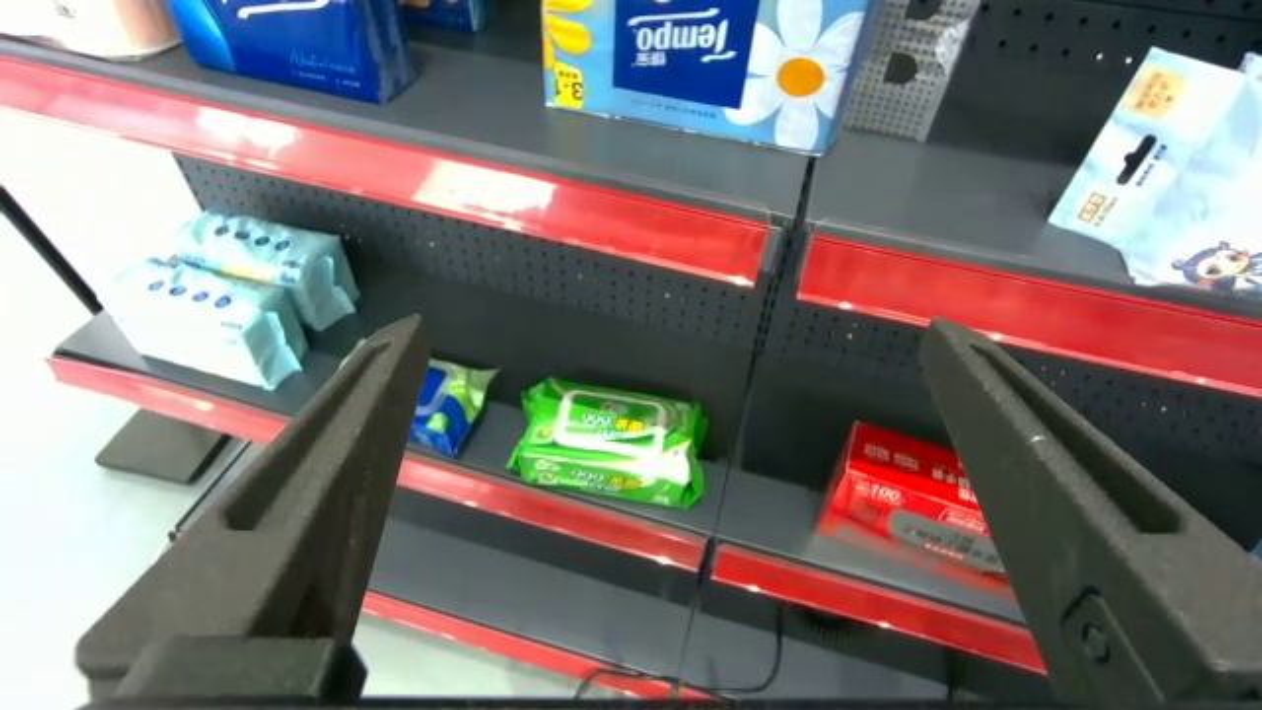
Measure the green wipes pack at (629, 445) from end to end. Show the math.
Physical size ~ 17.6 cm
Opposite edges: (526, 427), (696, 458)
Size in pixels = sqrt((696 - 526)**2 + (458 - 427)**2) = 173 px
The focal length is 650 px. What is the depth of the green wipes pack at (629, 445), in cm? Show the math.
Distance = focal length * physical size / size in pixels = 650 * 17.6 / 173 = 66.1 cm
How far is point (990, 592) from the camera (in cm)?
64.2
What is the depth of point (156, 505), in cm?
112.2
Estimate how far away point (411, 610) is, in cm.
96.5
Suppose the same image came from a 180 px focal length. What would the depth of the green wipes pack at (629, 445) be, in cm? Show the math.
Distance = focal length * physical size / size in pixels = 180 * 17.6 / 173 = 18.3 cm
